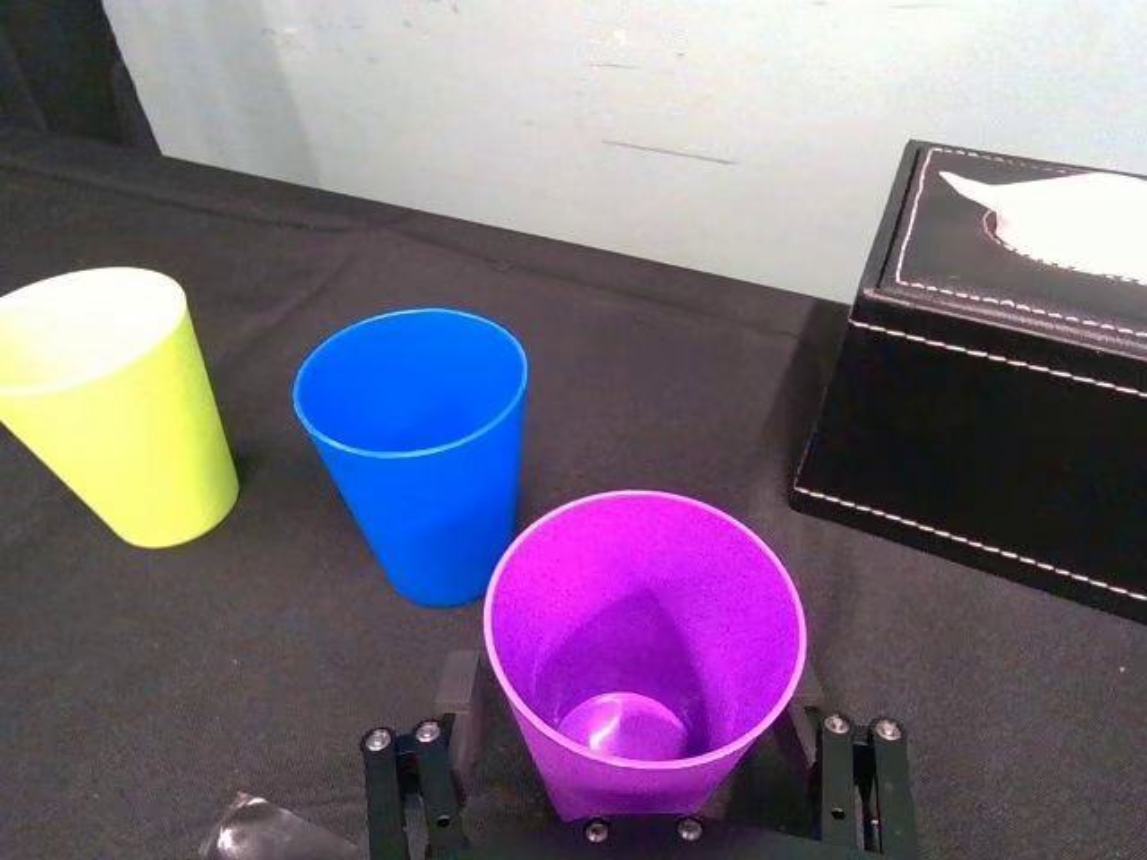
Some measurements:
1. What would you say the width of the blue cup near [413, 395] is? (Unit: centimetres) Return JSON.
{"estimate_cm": 5.5}
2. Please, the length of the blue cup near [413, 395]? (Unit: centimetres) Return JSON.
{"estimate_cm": 8.7}
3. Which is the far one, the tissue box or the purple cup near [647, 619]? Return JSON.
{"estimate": "tissue box"}
